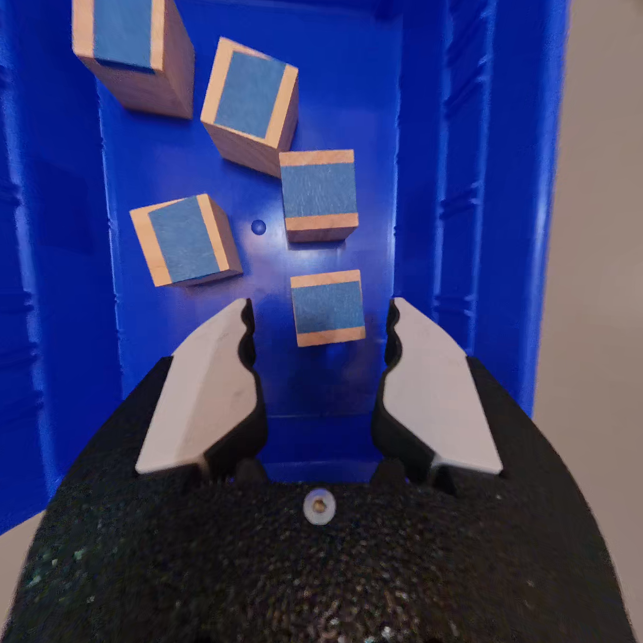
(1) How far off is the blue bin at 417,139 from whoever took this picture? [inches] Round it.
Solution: 6 inches.
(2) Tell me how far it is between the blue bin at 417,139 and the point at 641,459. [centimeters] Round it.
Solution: 32 centimeters.
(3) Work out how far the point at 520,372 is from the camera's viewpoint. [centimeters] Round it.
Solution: 10 centimeters.
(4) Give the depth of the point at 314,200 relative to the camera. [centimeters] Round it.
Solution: 14 centimeters.
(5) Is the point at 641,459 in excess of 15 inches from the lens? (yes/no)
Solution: No.
